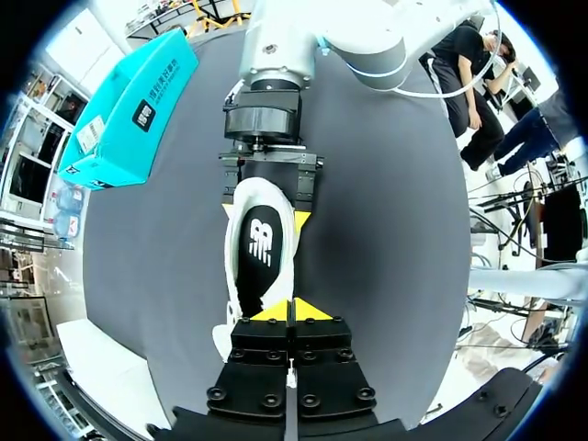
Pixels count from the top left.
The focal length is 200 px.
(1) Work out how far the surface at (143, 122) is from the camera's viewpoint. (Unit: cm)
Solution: Approximately 26 centimeters
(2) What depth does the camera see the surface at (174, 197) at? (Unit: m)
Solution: Approximately 0.31 meters
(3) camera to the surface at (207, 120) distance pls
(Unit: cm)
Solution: Approximately 33 centimeters
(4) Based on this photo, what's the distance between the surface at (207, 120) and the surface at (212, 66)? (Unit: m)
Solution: Approximately 0.22 meters
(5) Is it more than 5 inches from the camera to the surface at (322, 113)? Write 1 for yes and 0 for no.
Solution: 1
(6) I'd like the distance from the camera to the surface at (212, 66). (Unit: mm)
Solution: Approximately 364 millimeters
